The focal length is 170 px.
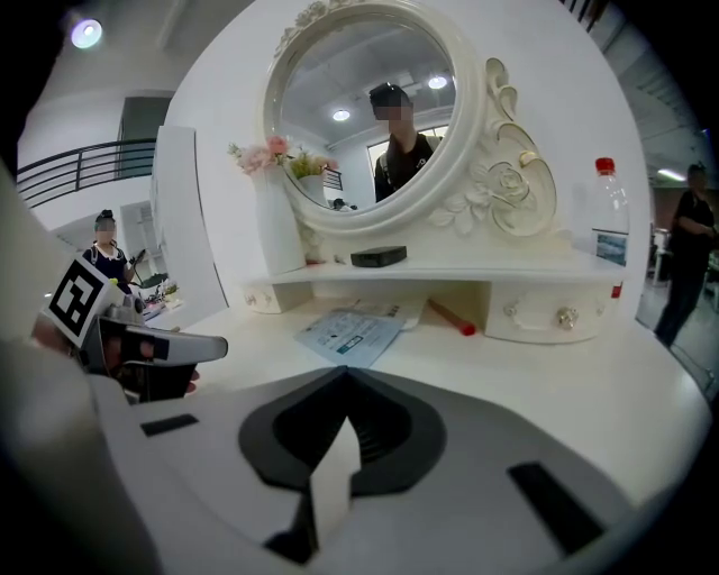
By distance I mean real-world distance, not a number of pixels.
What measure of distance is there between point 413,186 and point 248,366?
36.6 centimetres

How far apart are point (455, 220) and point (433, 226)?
37mm

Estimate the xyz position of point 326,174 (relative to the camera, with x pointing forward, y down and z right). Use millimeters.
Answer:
(424, -316, -82)

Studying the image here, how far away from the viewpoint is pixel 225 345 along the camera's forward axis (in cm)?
14.5

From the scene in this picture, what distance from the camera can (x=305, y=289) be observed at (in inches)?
16.35

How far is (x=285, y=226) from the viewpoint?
1.073 ft

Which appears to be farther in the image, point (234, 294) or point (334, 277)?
point (234, 294)

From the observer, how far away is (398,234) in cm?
29.2

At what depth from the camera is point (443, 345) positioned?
181mm

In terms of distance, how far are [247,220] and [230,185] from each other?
19.0cm

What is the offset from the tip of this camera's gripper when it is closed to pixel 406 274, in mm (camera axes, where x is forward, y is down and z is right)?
(83, -67, 65)

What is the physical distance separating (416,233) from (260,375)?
12.62 inches

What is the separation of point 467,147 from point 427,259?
0.18 m

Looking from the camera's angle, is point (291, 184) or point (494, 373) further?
point (291, 184)

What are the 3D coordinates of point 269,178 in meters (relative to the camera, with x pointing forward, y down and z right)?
(0.293, -0.225, -0.178)

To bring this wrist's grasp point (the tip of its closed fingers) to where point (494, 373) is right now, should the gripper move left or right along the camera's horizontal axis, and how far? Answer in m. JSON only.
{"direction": "right", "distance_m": 0.140}

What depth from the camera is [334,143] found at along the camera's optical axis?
3066mm

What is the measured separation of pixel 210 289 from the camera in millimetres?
829

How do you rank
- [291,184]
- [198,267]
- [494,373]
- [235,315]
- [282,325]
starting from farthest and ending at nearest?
[198,267] > [235,315] > [291,184] > [282,325] > [494,373]

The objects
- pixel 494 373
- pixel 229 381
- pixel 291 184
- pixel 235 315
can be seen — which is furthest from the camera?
pixel 235 315

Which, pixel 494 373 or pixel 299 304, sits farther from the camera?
pixel 299 304

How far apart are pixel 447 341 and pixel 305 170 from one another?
1.617 ft

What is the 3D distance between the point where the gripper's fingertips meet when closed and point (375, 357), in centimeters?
8.9

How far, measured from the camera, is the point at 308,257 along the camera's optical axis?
40.5 cm

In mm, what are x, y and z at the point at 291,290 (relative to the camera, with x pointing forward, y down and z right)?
(383, 8, -149)

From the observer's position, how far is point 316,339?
9.55 inches

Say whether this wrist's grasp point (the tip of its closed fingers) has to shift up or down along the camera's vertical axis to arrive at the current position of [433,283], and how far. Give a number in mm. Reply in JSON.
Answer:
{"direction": "up", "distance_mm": 58}
